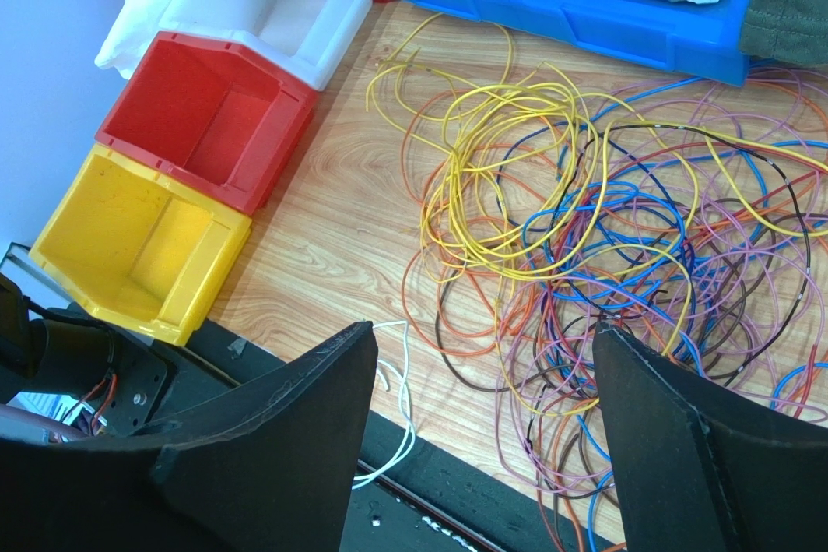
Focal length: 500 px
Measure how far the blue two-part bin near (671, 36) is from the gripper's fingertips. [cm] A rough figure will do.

22

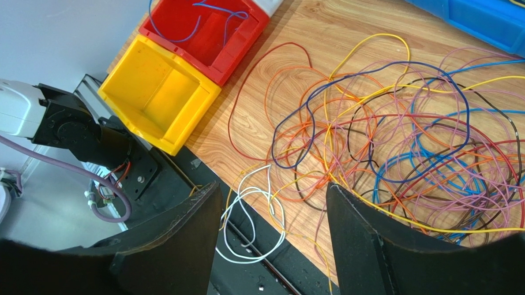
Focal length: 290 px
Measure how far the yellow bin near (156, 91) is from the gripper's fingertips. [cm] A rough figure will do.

44

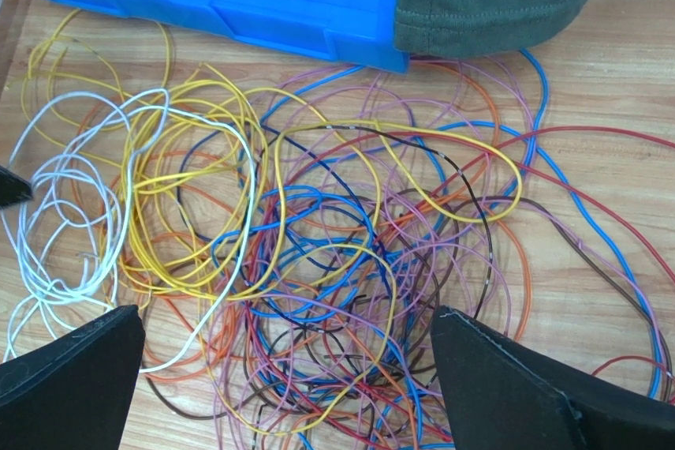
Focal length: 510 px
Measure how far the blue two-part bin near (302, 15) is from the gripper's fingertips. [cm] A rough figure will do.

19

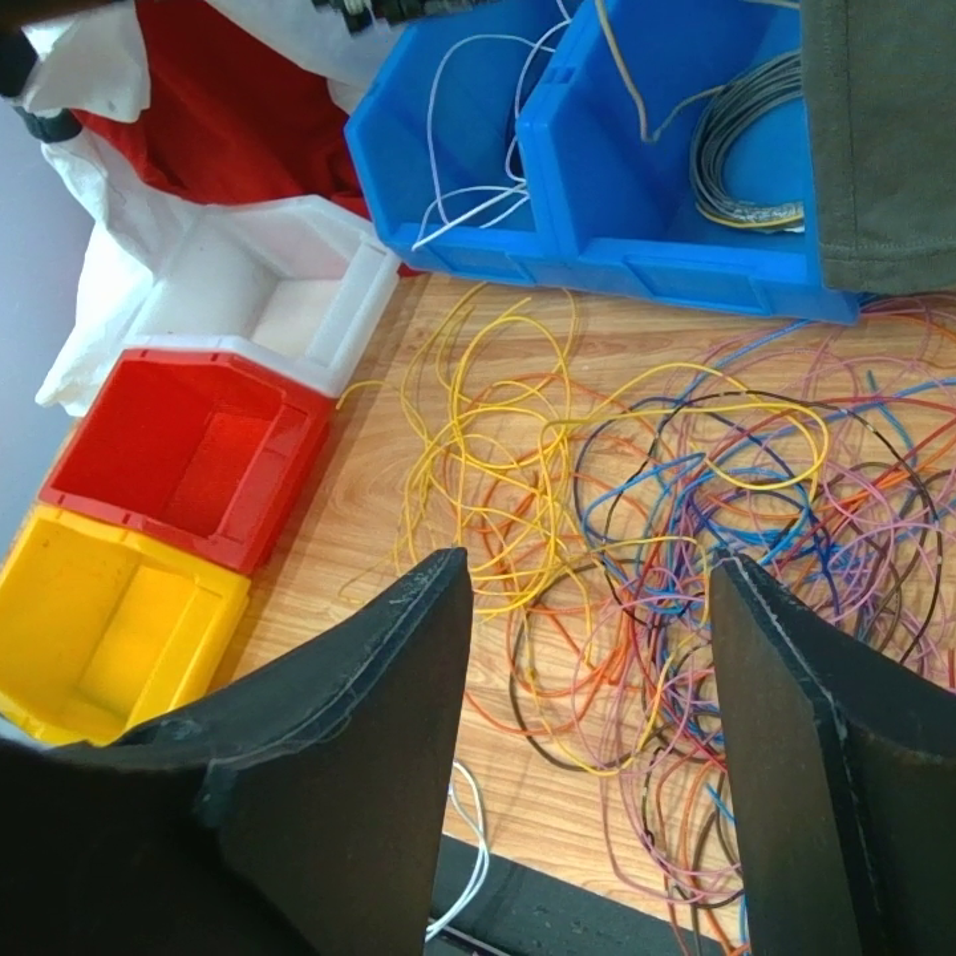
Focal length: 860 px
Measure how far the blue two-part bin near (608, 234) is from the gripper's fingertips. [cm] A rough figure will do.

34

